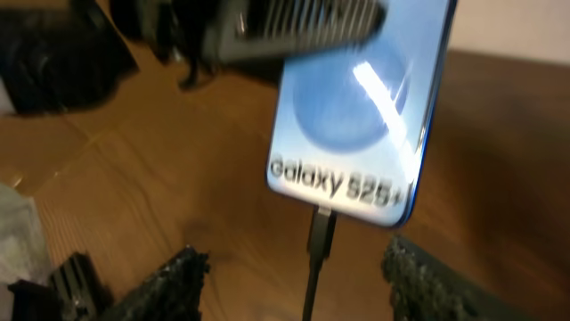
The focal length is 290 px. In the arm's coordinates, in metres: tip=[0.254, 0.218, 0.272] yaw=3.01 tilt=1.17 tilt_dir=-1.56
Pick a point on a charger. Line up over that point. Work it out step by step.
Charger: pixel (321, 234)
Going straight down, the gripper lands: below the image
Offset right in the image ≈ 0.007 m
Offset up in the image ≈ 0.030 m
Image right, in the arm's axes = (cos(yaw), sin(yaw)) = (cos(3.01), sin(3.01)) = (-0.991, 0.131)
Image up, in the arm's axes = (-sin(yaw), cos(yaw)) = (-0.131, -0.991)
Move = offset right · image right + offset up · image up = 0.007 · (-0.991, 0.131) + 0.030 · (-0.131, -0.991) = (-0.011, -0.029) m
New position = tip + move = (0.254, 0.218) + (-0.011, -0.029) = (0.243, 0.189) m
Distance to move = √((-0.011)² + (-0.029)²) = 0.031 m
Already lined up (within 0.02 m)? 0.031 ≥ 0.02, so no
